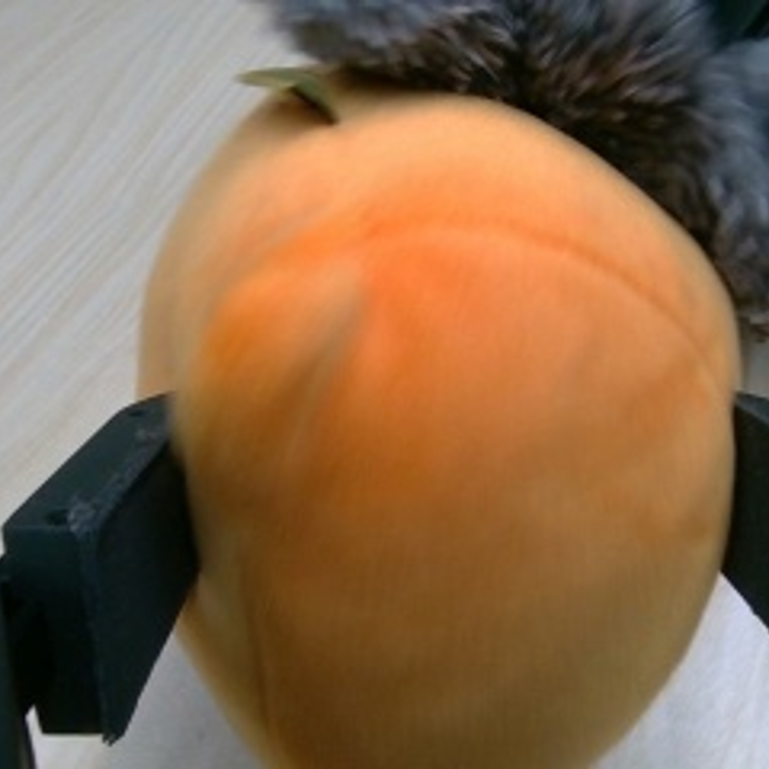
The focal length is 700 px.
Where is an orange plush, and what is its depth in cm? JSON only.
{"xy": [443, 338], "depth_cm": 7.0}
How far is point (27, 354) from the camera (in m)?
0.229
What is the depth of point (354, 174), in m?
0.076
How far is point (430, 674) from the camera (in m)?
0.075
